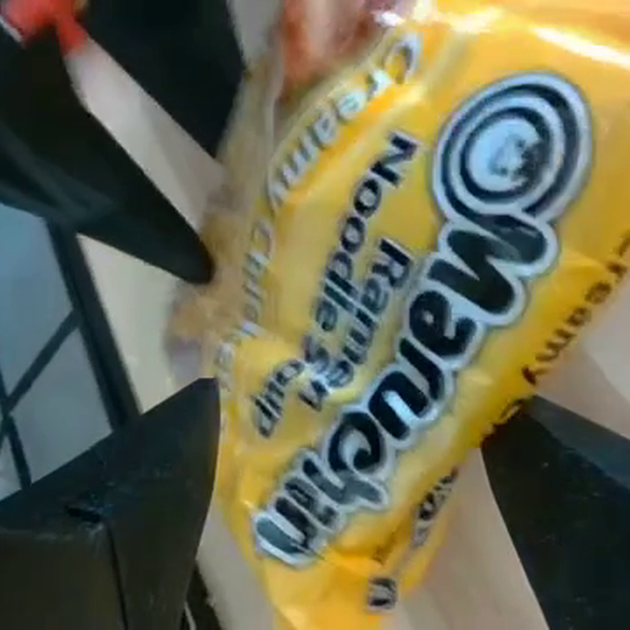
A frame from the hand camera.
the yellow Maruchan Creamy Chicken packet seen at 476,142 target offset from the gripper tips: 1.4 cm right, 5.0 cm up and 1.0 cm back.
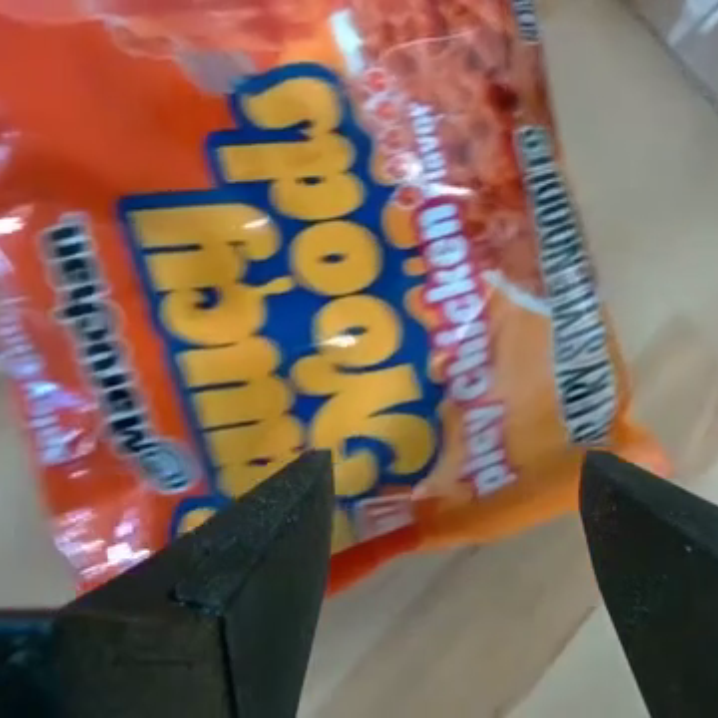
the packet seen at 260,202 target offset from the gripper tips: 3.4 cm left, 4.4 cm up and 1.6 cm forward.
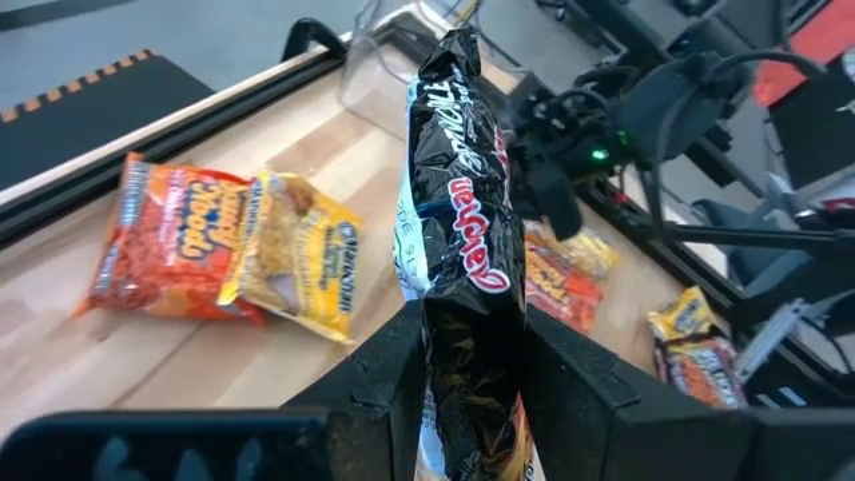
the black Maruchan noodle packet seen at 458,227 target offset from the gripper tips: 0.4 cm left, 2.4 cm up and 0.0 cm forward.
